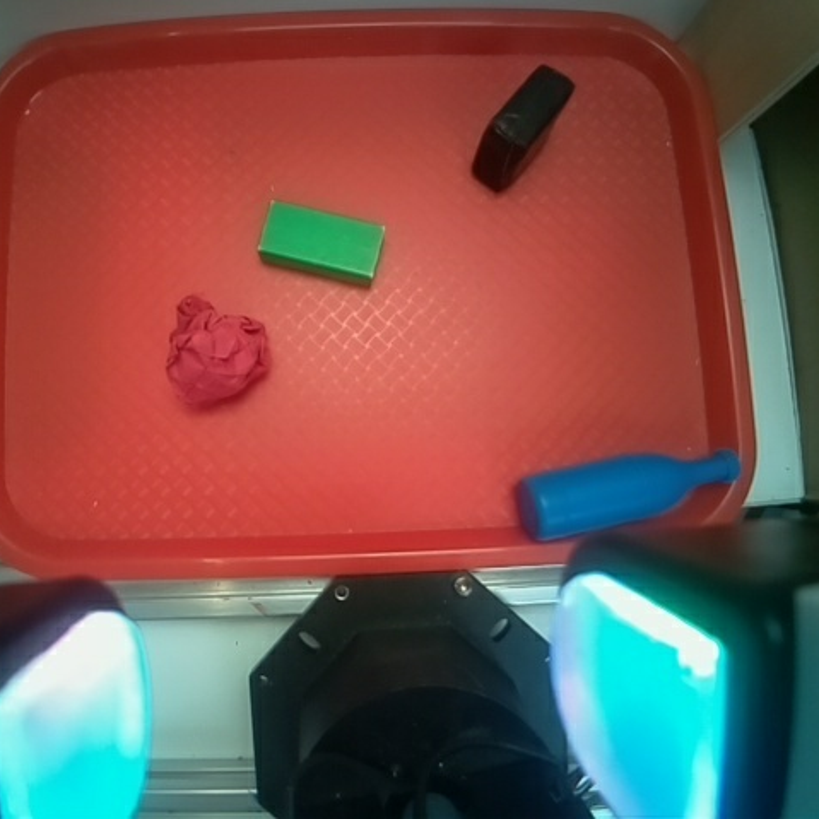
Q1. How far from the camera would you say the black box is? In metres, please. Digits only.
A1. 0.271

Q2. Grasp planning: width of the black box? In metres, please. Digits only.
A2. 0.025

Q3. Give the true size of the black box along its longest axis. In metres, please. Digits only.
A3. 0.063

